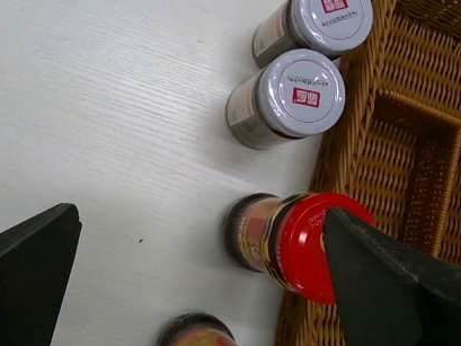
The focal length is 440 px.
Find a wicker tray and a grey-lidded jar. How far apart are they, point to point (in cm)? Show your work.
Wicker tray: at (437, 144), depth: about 40.4 cm
Grey-lidded jar: at (327, 16), depth: about 31.4 cm
Difference across the image: about 15.2 cm
Depth difference = 40.4 - 31.4 = 9.0 cm
Total distance = sqrt(difference across the image^2 + depth difference^2) = sqrt(15.2^2 + 9.0^2) = 17.7 cm
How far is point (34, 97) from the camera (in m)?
0.349
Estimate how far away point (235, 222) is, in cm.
35.3
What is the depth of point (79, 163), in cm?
35.4
